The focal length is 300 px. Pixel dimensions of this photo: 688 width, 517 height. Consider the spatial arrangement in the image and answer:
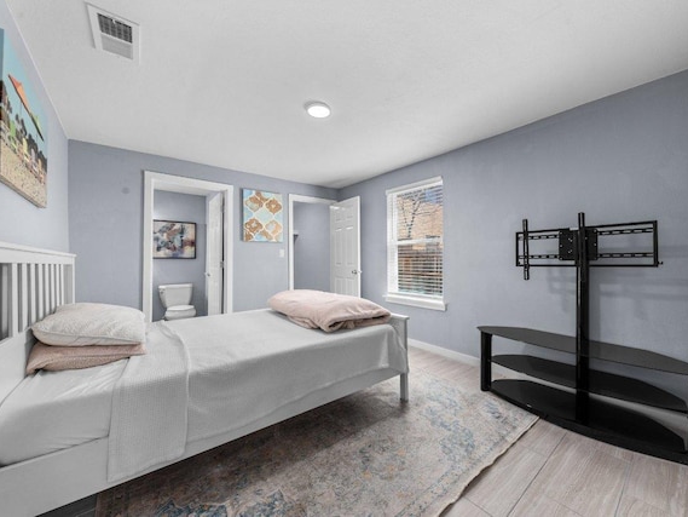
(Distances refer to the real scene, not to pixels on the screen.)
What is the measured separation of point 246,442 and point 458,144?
3.25 meters

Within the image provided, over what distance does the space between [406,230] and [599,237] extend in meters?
2.09

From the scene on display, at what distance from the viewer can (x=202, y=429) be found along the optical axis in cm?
138

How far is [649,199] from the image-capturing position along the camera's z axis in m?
1.98

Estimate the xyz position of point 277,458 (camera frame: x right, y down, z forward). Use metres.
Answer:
(-0.37, 1.11, 1.67)

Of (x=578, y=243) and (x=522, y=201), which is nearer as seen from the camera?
(x=578, y=243)

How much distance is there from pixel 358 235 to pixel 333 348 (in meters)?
2.63

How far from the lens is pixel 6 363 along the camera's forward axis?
1.11m

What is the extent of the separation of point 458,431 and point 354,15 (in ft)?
8.12

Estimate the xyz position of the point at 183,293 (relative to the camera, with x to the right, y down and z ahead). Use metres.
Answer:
(-2.59, 0.57, 4.90)

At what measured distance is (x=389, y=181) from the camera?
4122mm

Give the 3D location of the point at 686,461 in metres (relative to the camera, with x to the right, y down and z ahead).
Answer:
(1.83, 1.08, 1.52)

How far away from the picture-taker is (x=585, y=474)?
4.97 ft

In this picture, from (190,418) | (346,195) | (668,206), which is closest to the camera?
(190,418)

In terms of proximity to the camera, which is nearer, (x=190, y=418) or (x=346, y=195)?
(x=190, y=418)

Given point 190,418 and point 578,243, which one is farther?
point 578,243

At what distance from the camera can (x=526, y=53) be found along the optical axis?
5.75 feet

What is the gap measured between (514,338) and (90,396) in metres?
2.50

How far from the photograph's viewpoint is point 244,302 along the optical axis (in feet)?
13.7

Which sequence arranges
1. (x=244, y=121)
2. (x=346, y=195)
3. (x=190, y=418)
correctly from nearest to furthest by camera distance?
(x=190, y=418)
(x=244, y=121)
(x=346, y=195)

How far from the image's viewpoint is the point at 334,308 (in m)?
2.12

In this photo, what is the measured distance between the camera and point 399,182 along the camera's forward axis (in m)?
3.97

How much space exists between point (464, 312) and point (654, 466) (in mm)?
1753
